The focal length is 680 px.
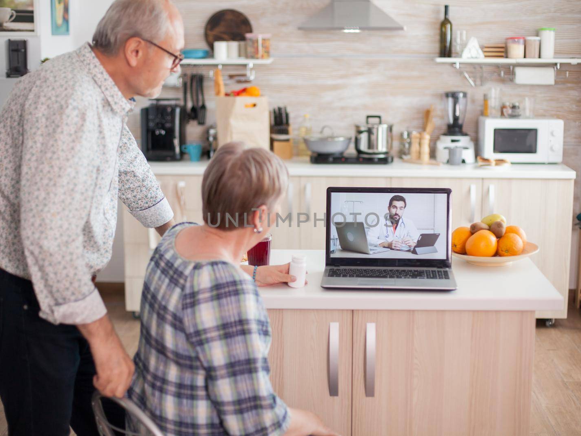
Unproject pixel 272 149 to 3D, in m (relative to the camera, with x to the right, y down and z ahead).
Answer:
(-0.11, -0.42, 4.18)

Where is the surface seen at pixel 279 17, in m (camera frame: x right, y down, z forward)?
(-0.07, -1.21, 4.11)

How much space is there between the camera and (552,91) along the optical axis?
406cm

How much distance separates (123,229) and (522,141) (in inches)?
96.0

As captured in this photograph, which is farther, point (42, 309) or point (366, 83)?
point (366, 83)

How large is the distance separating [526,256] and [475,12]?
239 centimetres

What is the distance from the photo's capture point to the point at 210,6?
13.5 feet

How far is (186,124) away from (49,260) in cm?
302

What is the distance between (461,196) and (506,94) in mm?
868

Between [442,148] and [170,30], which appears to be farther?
[442,148]

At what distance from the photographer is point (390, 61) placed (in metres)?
4.13

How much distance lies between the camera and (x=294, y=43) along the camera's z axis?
414 cm

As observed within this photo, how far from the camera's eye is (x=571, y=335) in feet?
11.9

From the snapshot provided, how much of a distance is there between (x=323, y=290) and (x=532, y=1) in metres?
2.88

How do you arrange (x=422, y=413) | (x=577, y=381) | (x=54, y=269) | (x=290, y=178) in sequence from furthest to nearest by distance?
1. (x=290, y=178)
2. (x=577, y=381)
3. (x=422, y=413)
4. (x=54, y=269)

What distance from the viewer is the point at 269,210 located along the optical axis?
145 cm

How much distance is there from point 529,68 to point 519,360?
2590 mm

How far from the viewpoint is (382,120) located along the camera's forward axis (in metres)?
4.22

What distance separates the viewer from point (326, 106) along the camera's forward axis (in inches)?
166

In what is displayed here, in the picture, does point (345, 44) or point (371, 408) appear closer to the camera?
point (371, 408)

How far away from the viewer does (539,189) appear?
143 inches

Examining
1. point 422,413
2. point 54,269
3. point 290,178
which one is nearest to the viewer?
point 54,269

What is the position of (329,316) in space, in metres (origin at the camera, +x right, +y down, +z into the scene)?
(0.11, 0.27, 1.89)
